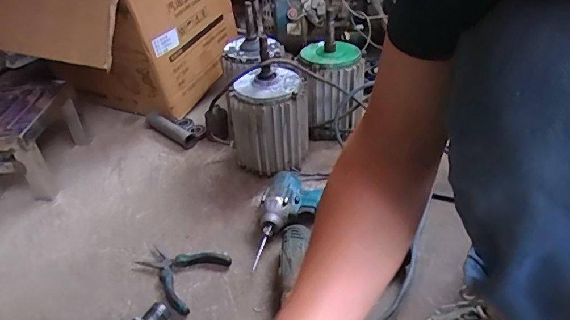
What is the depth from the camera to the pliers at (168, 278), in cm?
67.4
